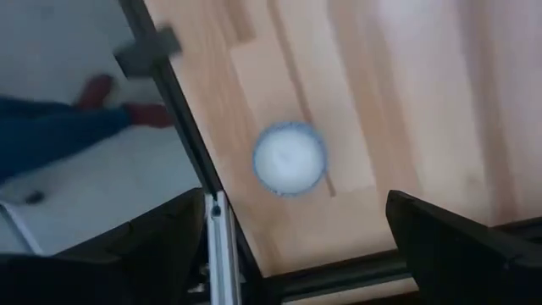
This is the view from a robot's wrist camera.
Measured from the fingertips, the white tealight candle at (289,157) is 4.6 inches away.
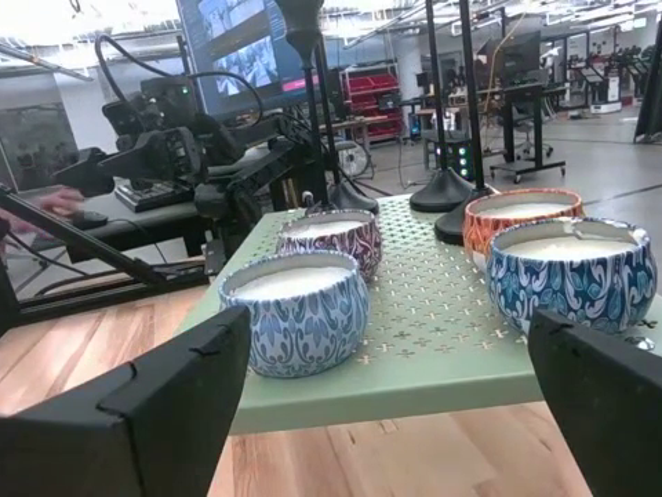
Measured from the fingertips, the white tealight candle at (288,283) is 3.4 inches away.
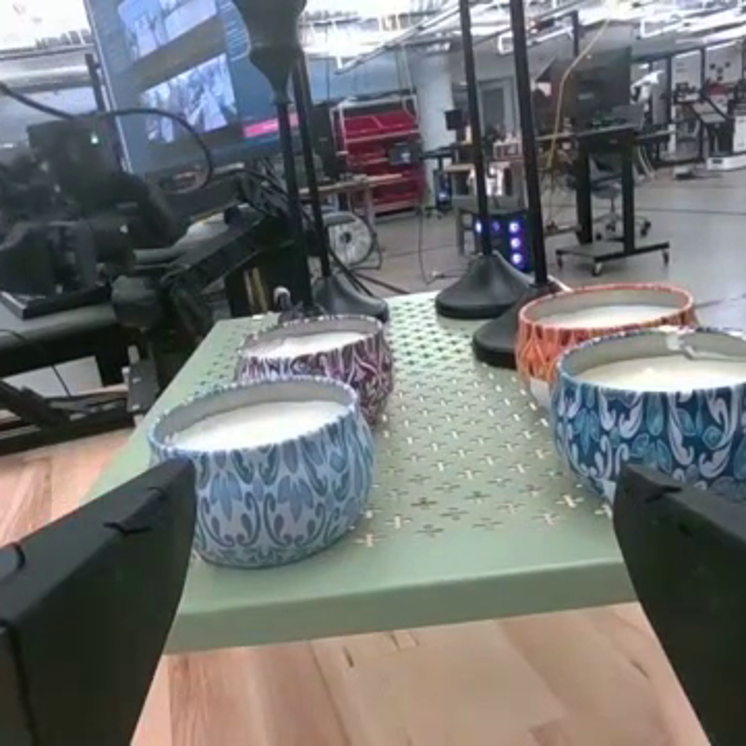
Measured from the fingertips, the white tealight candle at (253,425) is 3.3 inches away.
